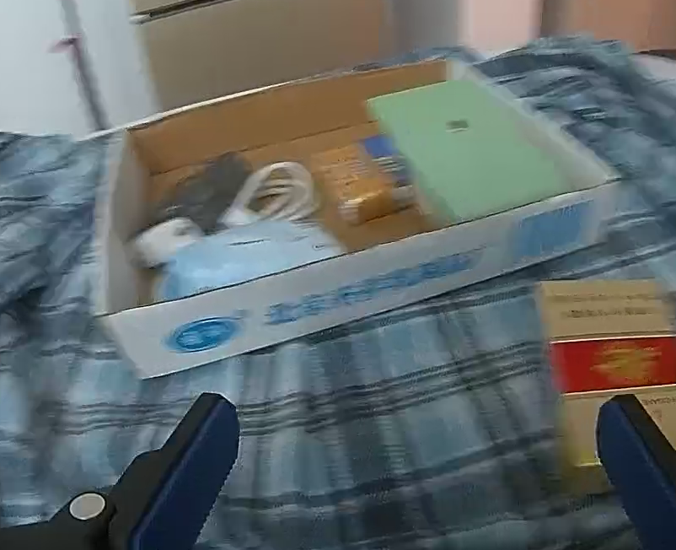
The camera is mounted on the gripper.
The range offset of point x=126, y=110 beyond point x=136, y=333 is 128.9 cm.
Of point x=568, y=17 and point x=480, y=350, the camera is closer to point x=480, y=350.
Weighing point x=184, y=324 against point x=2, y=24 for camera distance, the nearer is point x=184, y=324.
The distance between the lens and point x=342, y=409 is 19.6 cm.
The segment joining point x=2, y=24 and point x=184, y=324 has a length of 155.1 cm.
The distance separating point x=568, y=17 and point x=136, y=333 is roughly 148.8 cm.
